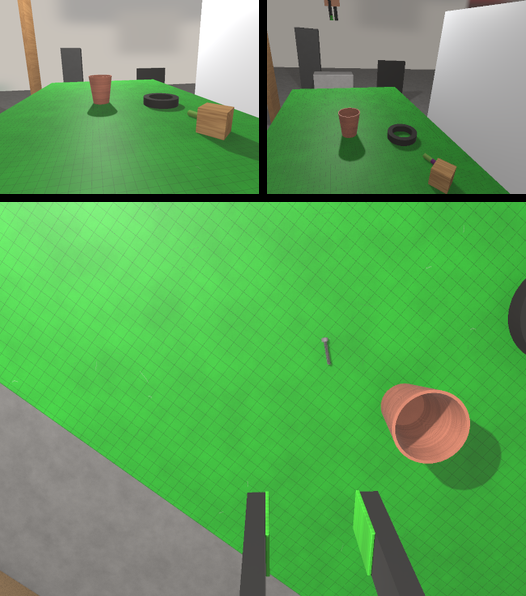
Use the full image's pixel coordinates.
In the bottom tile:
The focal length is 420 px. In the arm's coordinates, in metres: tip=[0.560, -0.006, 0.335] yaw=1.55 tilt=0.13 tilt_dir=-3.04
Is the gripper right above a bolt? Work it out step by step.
Bolt: at (326, 349)
Spot straight below the gripper: (281, 347)
Offset right in the image ~ 0.050 m
Offset up in the image ~ -0.003 m
Image right, in the arm's axes = (cos(yaw), sin(yaw)) = (cos(1.55), sin(1.55)) = (0.021, 1.000)
Image up, in the arm's axes = (-sin(yaw), cos(yaw)) = (-1.000, 0.021)
Move = offset right * image right + offset up * image up = 0.050 * (0.021, 1.000) + (-0.003) * (-1.000, 0.021) = (0.004, 0.050) m
Target = tip + move = (0.560, -0.006) + (0.004, 0.050) = (0.564, 0.044) m
Distance to move = sqrt(0.004**2 + 0.050**2) = 0.050 m
Lined up (within 0.02 m)? 0.050 >= 0.02, so no
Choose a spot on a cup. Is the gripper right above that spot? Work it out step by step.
Cup: at (425, 422)
Spot straight below the gripper: (281, 347)
Offset right in the image ~ 0.161 m
Offset up in the image ~ -0.086 m
Image right, in the arm's axes = (cos(yaw), sin(yaw)) = (cos(1.55), sin(1.55)) = (0.021, 1.000)
Image up, in the arm's axes = (-sin(yaw), cos(yaw)) = (-1.000, 0.021)
Move = offset right * image right + offset up * image up = 0.161 * (0.021, 1.000) + (-0.086) * (-1.000, 0.021) = (0.089, 0.159) m
Target = tip + move = (0.560, -0.006) + (0.089, 0.159) = (0.649, 0.153) m
Distance to move = sqrt(0.089**2 + 0.159**2) = 0.182 m
Lined up (within 0.02 m)? 0.182 >= 0.02, so no
